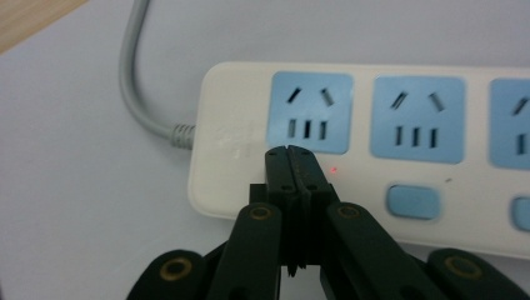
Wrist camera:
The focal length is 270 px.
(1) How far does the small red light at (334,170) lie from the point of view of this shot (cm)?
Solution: 10.9 cm
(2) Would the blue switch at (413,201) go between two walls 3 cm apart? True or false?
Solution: true
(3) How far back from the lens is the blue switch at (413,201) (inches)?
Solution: 4.0 in
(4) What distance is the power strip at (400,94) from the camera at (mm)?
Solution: 108 mm
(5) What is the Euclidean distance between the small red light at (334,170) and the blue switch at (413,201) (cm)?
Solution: 3.1 cm
